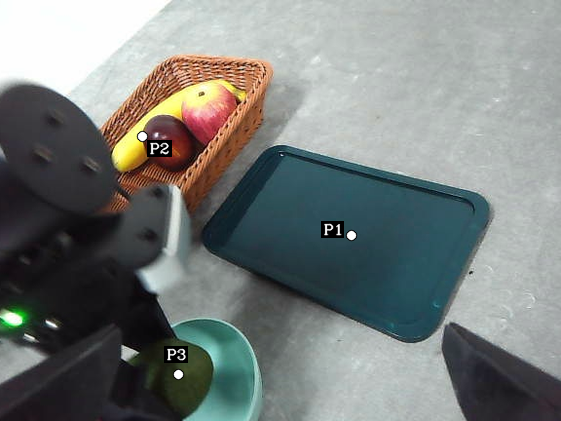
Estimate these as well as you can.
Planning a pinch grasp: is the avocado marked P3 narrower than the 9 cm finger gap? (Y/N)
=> Y
